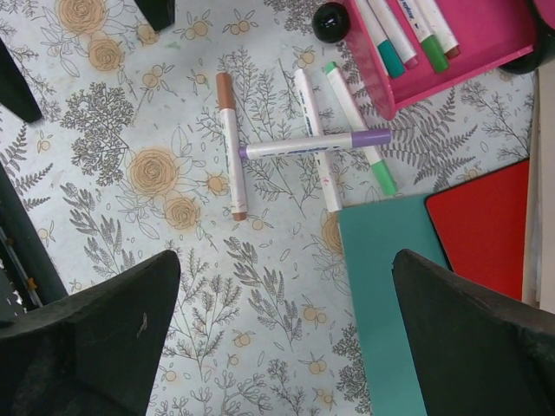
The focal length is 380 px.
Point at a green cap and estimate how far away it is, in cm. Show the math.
Pixel: (431, 45)
Edge pixels: (427, 38), (444, 70)
Size in the image = √((444 − 427)² + (70 − 38)²) = 36 px
Physical size ≈ 3.0 cm
Distance = focal length × physical size / size in the image = 380 × 3.0 / 36 = 31.7 cm
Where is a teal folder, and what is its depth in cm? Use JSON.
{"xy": [385, 227], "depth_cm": 32.4}
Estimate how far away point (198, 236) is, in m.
0.317
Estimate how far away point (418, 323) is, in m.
0.122
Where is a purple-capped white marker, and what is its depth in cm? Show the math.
Pixel: (372, 138)
Edge pixels: (240, 152), (391, 135)
Size in the image = √((391 − 240)² + (152 − 135)²) = 152 px
Physical size ≈ 12.2 cm
Distance = focal length × physical size / size in the image = 380 × 12.2 / 152 = 30.5 cm
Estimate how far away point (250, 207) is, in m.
0.320
